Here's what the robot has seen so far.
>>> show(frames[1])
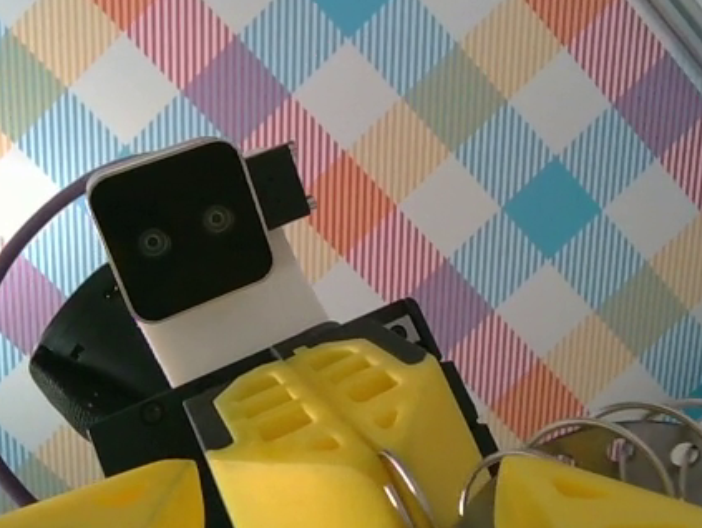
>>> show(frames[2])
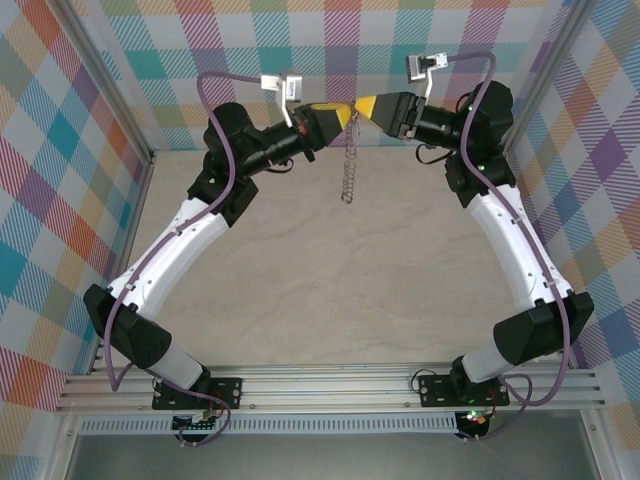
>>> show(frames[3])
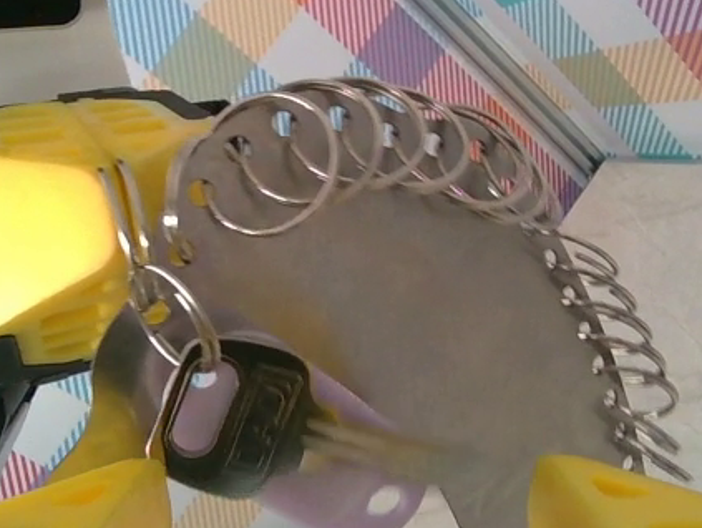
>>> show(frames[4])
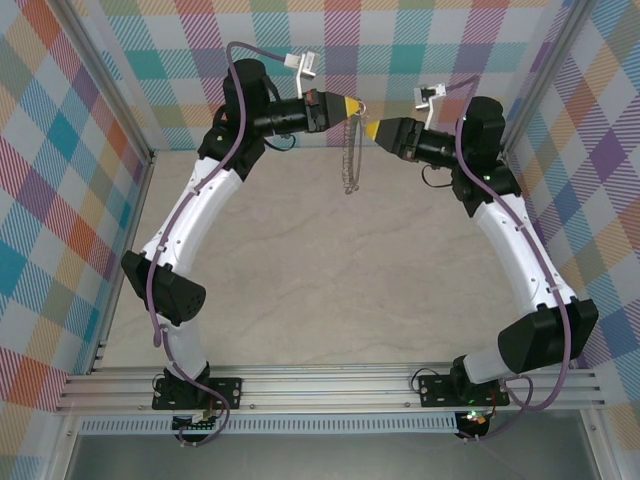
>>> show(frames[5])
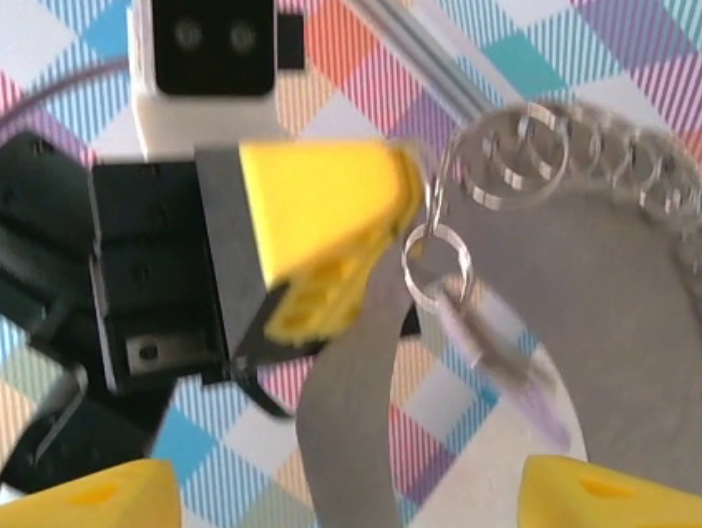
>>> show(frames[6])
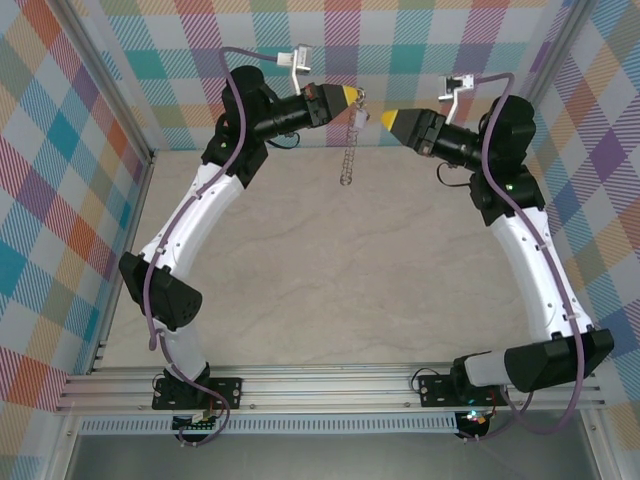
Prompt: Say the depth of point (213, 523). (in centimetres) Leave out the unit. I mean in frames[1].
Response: 16.8

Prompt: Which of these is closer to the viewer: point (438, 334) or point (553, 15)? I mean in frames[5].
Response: point (553, 15)

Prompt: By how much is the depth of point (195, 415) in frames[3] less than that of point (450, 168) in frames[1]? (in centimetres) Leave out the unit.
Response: 65.9

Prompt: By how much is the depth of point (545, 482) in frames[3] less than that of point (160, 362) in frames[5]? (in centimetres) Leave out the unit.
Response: 10.1

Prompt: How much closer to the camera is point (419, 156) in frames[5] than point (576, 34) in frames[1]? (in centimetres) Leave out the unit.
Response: 59.7

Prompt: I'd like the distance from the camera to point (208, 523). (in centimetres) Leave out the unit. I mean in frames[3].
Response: 83.0

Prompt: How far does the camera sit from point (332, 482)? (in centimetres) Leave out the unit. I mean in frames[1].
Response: 10.7

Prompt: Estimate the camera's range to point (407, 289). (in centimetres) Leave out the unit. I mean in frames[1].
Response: 77.9

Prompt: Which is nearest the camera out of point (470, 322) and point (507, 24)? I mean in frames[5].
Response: point (470, 322)

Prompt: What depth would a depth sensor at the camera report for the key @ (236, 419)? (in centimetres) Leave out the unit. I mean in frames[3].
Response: 9.7

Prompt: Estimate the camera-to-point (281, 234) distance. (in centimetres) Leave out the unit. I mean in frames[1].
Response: 18.9

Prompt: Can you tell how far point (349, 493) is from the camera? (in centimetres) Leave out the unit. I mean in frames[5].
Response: 14.2

